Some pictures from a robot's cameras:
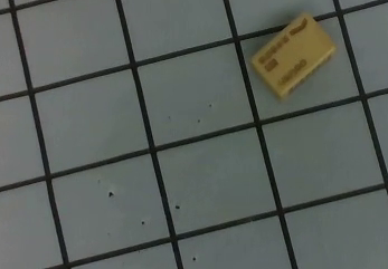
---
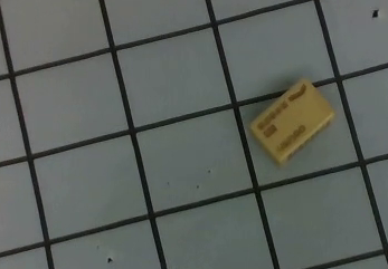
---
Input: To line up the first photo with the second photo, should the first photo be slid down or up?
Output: Down
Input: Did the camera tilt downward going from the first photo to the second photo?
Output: No
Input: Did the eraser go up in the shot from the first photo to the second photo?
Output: No
